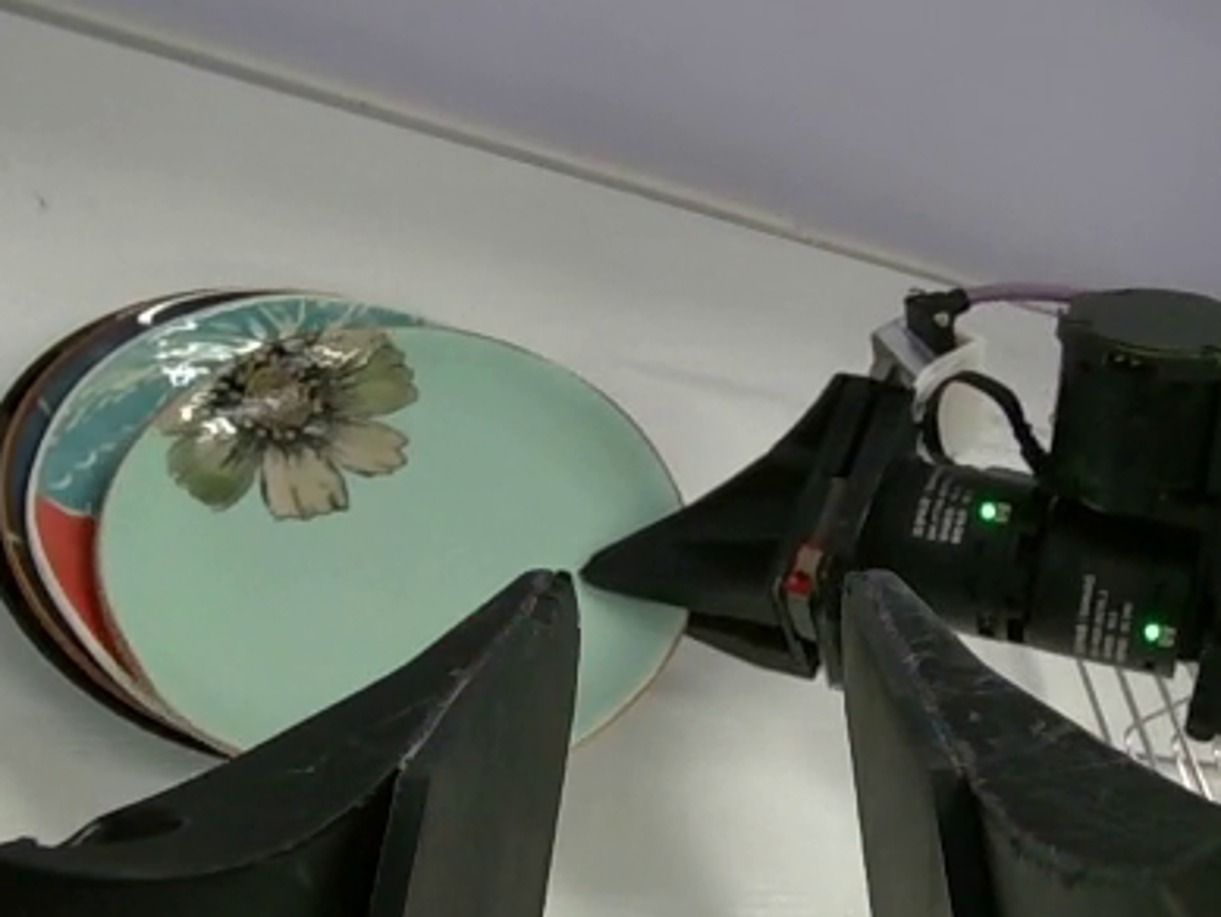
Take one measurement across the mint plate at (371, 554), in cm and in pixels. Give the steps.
Real size ≈ 19.3 cm
Edge pixels: (112, 621), (567, 374)
Size in pixels = √((567 - 112)² + (621 - 374)²) = 518 px
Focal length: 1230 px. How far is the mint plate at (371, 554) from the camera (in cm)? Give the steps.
Distance from the camera = focal length · real size / size in pixels = 1230 · 19.3 / 518 = 45.8 cm
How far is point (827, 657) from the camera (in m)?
0.40
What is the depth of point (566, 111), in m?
0.76
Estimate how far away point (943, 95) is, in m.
0.79
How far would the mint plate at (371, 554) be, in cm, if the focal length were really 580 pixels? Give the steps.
Distance from the camera = focal length · real size / size in pixels = 580 · 19.3 / 518 = 21.6 cm
